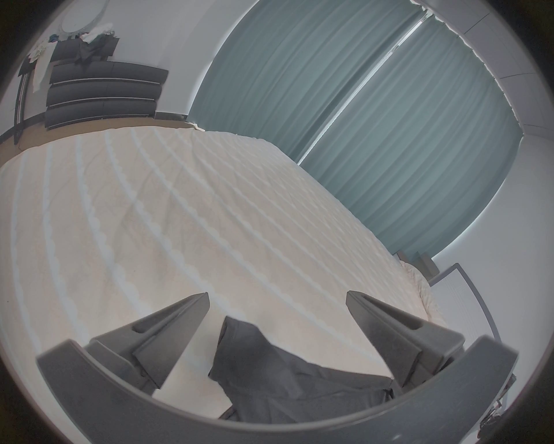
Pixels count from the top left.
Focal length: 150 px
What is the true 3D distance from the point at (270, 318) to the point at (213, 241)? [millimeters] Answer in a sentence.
The actual distance between the point at (270, 318) and the point at (213, 241) is close to 152 millimeters.
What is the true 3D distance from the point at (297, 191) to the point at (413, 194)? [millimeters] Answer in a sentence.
The actual distance between the point at (297, 191) and the point at (413, 194) is close to 1254 millimeters.
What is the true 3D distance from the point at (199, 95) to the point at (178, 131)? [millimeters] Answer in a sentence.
The actual distance between the point at (199, 95) and the point at (178, 131) is close to 1702 millimeters.
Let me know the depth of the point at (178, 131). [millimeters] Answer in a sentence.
The point at (178, 131) lies at roughly 407 millimeters from the camera.
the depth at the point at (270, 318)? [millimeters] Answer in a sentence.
Along the camera's viewing axis, the point at (270, 318) is 200 millimeters out.
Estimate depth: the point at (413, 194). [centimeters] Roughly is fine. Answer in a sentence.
The estimated depth of the point at (413, 194) from the camera is 106 centimeters.
